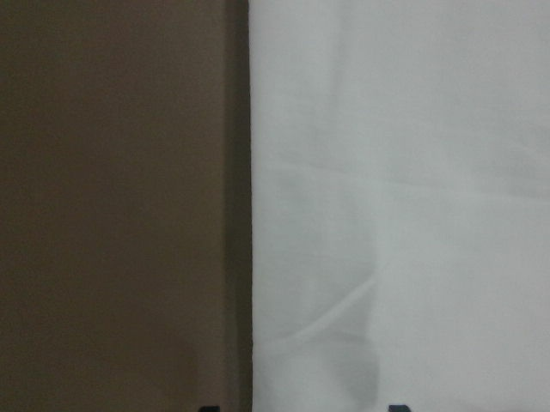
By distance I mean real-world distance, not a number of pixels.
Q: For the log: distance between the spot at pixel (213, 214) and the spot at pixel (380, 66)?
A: ~9.5 cm
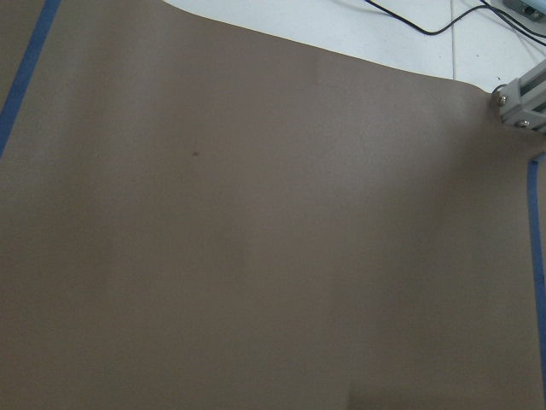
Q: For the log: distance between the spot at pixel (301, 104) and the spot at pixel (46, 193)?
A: ~18.9 cm
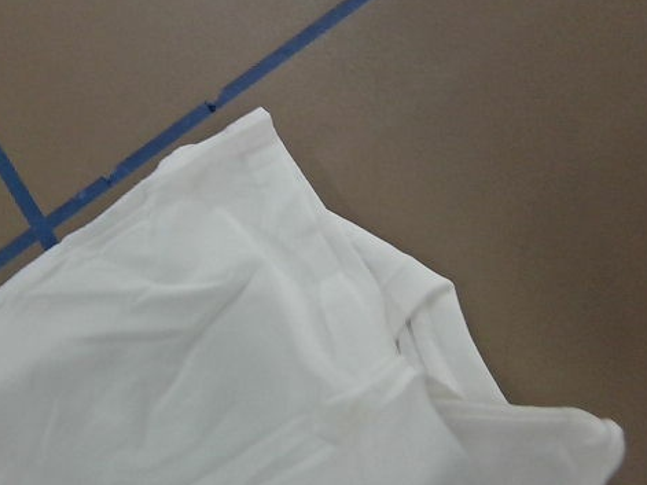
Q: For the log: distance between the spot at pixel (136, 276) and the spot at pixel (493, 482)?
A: ~20.9 cm
